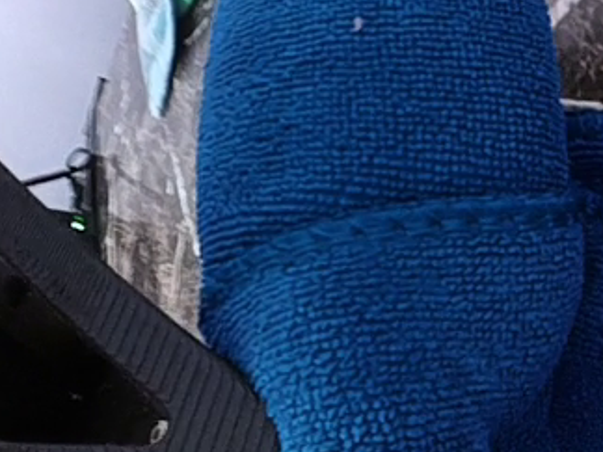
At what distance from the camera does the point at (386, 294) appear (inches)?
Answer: 2.9 in
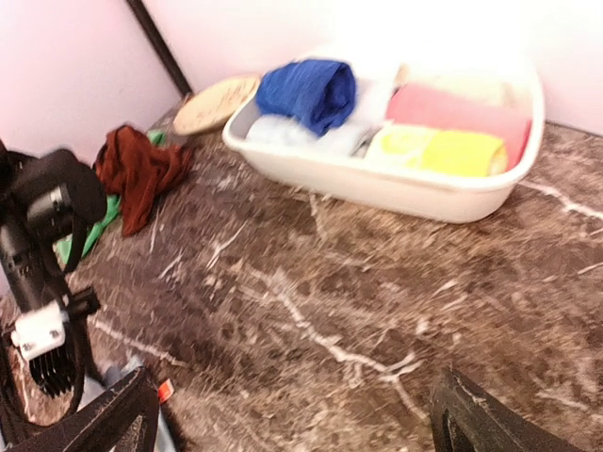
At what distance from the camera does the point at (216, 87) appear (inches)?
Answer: 25.9 in
